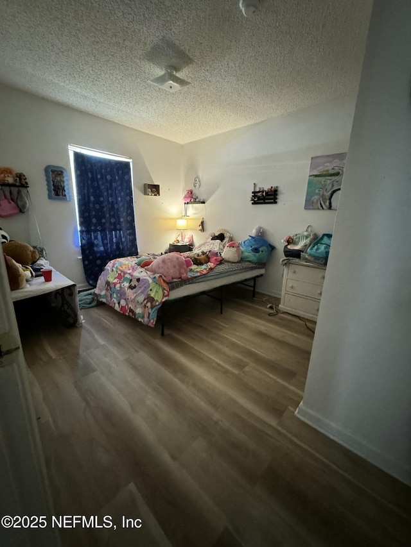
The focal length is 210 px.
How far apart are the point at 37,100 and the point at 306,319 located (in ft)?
14.6

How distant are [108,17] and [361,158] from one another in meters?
2.03

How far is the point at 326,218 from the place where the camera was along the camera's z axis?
283 cm

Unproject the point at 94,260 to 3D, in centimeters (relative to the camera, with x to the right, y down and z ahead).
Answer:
(-183, -22, 348)

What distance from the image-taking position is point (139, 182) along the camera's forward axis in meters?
3.90

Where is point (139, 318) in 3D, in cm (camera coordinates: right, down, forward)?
(-69, 47, 221)

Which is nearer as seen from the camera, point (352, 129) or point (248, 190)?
point (352, 129)

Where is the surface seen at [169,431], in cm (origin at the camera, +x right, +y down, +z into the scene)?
(-22, 94, 126)

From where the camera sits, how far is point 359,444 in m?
1.16

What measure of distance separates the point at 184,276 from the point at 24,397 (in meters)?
1.83

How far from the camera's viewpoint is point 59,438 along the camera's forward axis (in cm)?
120

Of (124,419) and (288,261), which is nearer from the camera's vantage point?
(124,419)

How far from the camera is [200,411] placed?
1.39 metres

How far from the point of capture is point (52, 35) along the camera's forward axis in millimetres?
1699

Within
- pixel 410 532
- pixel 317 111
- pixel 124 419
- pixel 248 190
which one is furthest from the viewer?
pixel 248 190

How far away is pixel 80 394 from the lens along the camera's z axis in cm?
150

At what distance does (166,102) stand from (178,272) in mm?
2237

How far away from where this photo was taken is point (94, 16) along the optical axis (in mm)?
1534

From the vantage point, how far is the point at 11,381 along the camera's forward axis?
498 mm

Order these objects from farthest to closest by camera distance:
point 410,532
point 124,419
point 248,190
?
point 248,190 → point 124,419 → point 410,532

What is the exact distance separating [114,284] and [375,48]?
2.65 meters

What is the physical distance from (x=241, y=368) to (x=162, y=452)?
85 centimetres

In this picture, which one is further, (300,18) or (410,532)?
(300,18)
